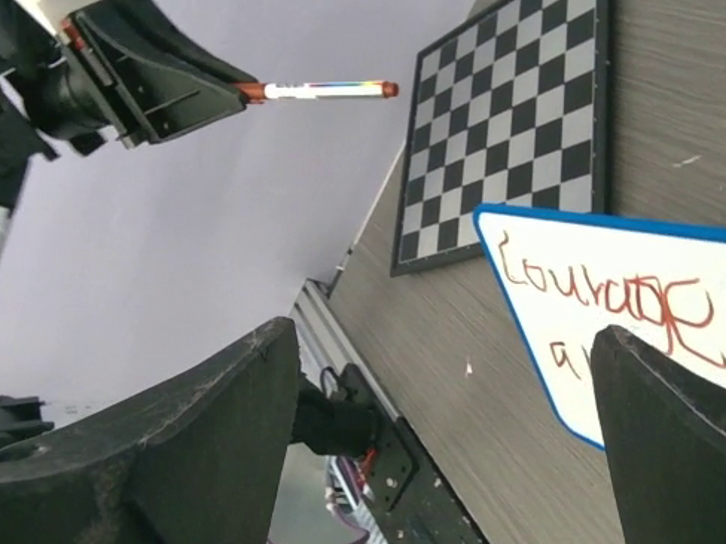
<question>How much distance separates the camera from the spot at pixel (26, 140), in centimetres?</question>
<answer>51.5 centimetres or so.</answer>
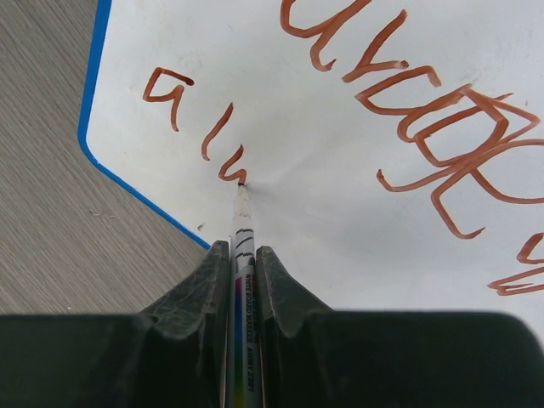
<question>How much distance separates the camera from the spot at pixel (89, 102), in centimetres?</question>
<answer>19.0 centimetres or so.</answer>
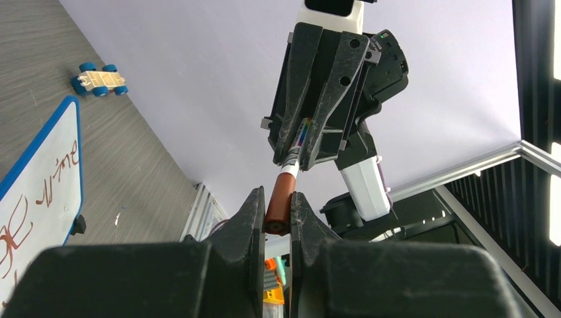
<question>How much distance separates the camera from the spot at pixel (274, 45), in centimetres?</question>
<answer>69.0 centimetres or so.</answer>
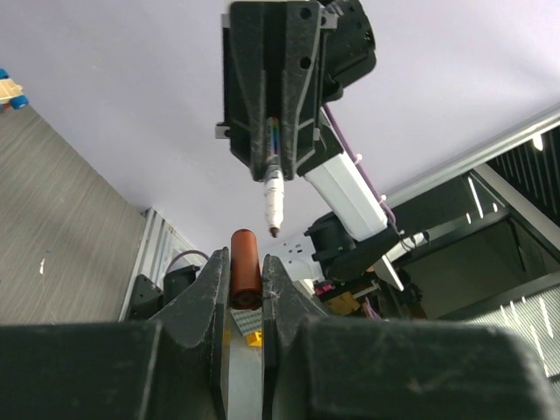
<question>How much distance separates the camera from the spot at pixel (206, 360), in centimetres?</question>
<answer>6.6 centimetres or so.</answer>
